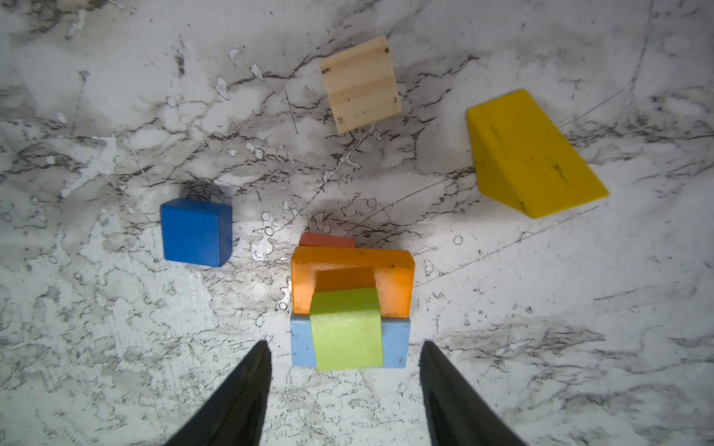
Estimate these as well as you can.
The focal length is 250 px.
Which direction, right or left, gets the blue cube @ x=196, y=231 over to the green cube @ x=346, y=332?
right

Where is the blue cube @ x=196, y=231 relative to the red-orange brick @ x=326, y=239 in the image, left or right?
left

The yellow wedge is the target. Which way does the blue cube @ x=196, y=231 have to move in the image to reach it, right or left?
right

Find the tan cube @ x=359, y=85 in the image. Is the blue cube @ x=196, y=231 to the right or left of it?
left

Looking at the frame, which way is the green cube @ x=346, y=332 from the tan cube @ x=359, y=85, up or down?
down

